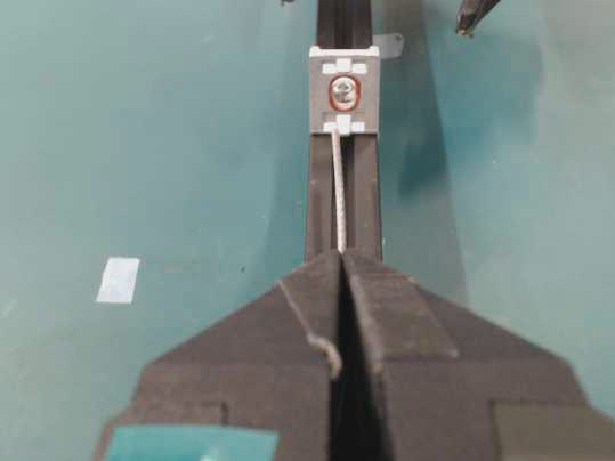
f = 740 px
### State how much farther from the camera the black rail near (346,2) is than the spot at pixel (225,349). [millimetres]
182

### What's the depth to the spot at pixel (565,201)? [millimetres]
249

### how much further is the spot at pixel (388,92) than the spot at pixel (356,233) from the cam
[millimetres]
96

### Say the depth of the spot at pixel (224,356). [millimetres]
86

